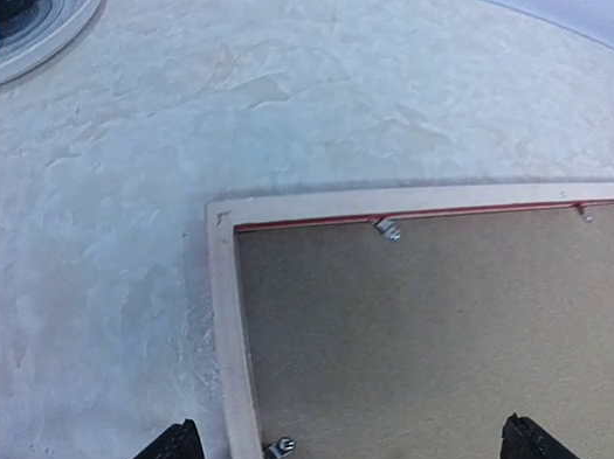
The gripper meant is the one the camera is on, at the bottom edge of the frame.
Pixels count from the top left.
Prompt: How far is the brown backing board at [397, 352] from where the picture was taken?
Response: 8.5in

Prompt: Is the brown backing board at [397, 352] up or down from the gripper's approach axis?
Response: down

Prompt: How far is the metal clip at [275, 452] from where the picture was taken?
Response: 7.2in

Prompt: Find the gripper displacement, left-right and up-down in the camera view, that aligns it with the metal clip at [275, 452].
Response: left 1.4in and down 3.4in

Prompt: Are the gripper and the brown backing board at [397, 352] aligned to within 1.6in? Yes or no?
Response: no

